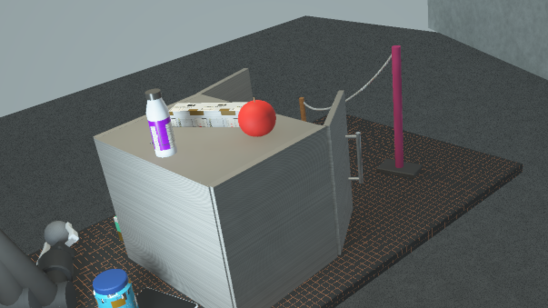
Estimate depth: the spot at (145, 127). I need it in centimetres. Round it. Number only. Answer: 133
Please report the distance between the lens and the box seen at (205, 114). I need it in centimetres. Round it. Number only. Answer: 127
Can you tell if the phone seen at (164, 307) is closer to the camera than the spot at (78, 263)? Answer: Yep
How far is the jar seen at (117, 304) from me, looking through this camera? I need it in centimetres. Round it. Number only. Answer: 113
I want to know how far the spot at (287, 154) is from the camera. I need it in centimetres. Round it. Number only. Answer: 114
